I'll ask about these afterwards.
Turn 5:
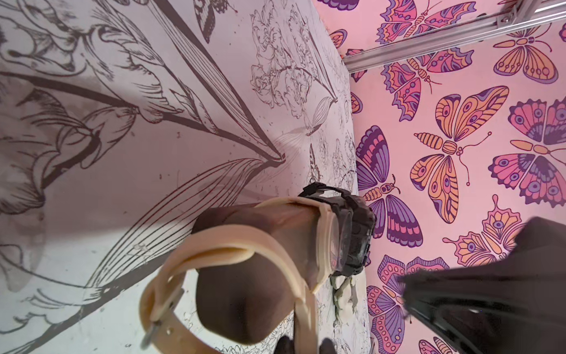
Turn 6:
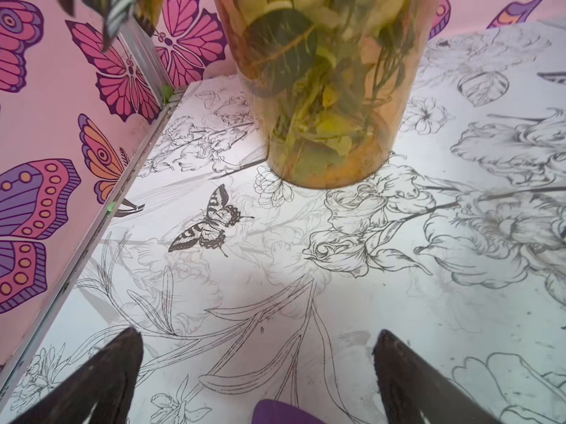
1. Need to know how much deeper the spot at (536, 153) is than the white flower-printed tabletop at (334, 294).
Roughly 0.044 meters.
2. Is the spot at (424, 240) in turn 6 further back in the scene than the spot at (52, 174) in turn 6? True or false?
False.
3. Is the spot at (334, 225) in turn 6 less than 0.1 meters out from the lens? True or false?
False.
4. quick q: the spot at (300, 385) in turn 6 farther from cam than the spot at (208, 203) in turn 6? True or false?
False.
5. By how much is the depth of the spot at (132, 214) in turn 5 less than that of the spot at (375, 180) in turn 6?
0.092 meters.
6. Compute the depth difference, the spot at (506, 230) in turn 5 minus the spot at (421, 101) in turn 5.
Roughly -0.110 meters.
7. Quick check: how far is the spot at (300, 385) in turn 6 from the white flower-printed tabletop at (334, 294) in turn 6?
Roughly 0.062 meters.
